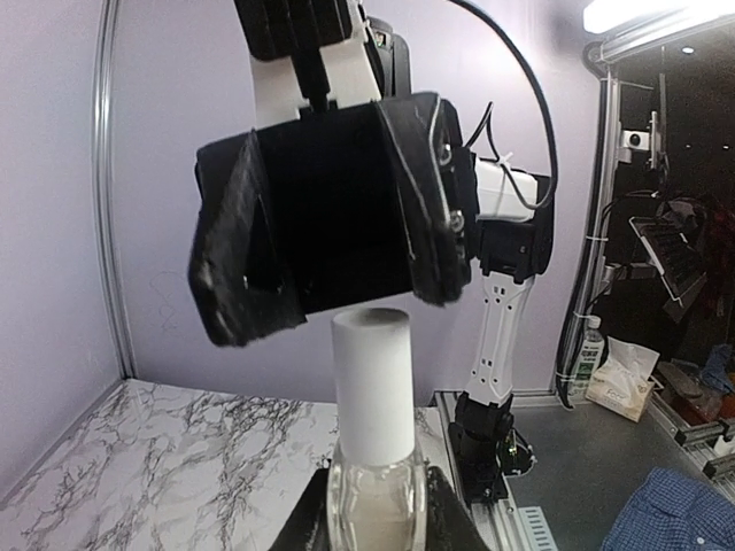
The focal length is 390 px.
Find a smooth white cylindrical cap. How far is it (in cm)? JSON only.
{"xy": [371, 338], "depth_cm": 7.0}
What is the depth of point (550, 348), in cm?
77.7
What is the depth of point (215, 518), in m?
0.448
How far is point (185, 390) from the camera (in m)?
0.744
